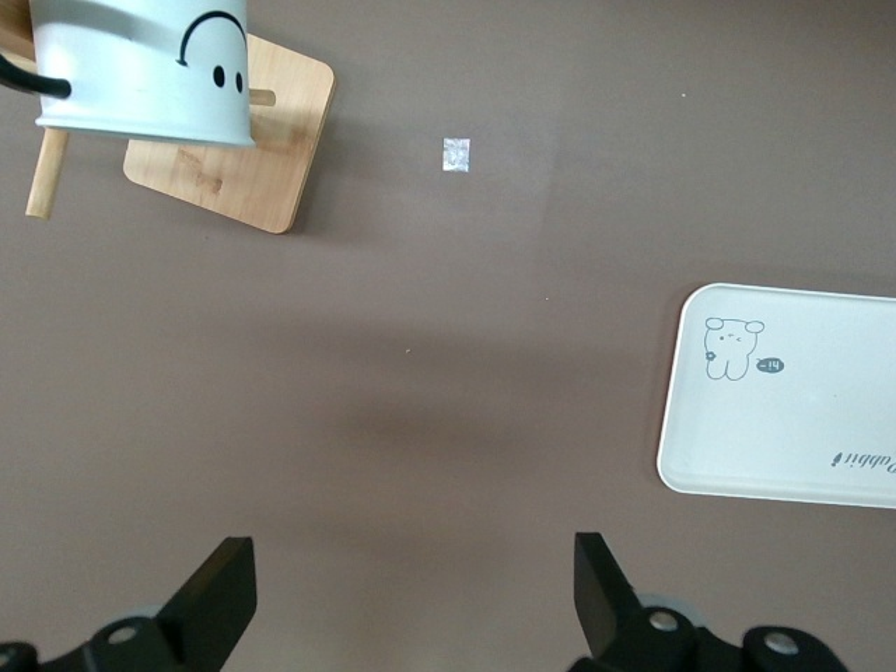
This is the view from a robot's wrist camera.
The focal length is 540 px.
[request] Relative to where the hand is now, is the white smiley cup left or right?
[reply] left
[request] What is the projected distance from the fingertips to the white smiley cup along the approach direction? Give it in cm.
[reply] 7.7cm
